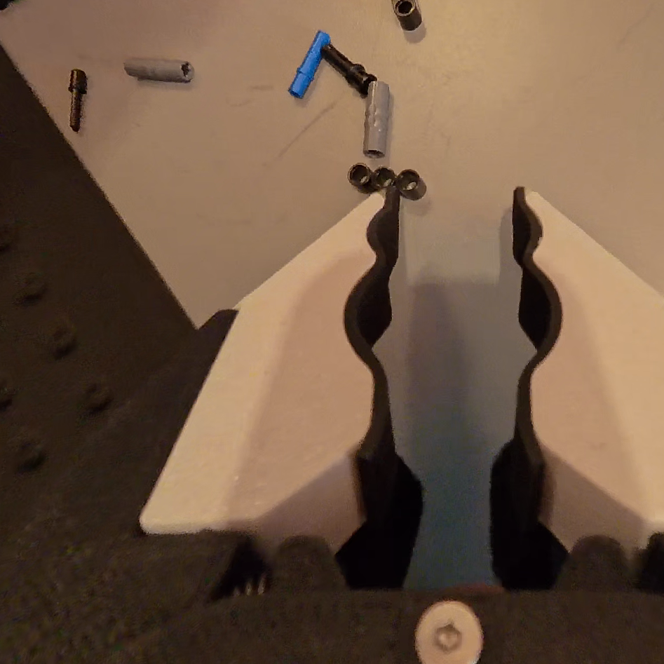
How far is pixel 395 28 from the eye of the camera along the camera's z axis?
0.179 m

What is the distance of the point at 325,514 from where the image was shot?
2.90 inches

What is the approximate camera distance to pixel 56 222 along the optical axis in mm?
204

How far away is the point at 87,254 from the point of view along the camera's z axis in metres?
0.199

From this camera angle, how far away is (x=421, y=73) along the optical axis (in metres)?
0.173

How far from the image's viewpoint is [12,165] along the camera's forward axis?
21.4 centimetres

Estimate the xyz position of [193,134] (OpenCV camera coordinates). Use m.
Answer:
(-0.046, -0.072, 0.207)

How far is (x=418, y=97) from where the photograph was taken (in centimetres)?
17.3

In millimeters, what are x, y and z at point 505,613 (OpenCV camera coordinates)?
(17, 25, 53)

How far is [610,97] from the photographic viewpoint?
0.482ft

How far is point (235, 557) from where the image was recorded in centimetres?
6.7
